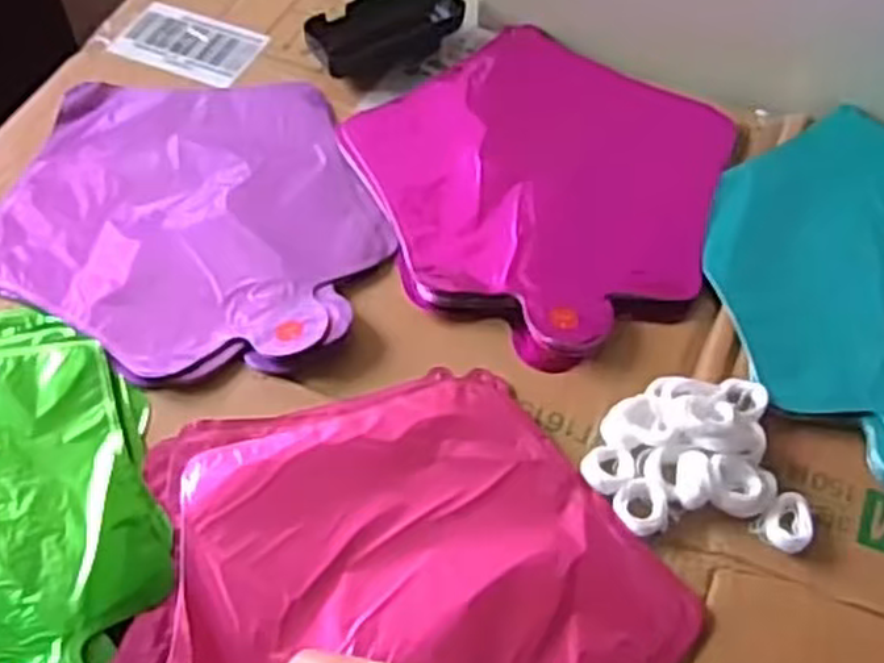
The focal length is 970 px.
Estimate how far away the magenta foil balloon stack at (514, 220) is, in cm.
58.7
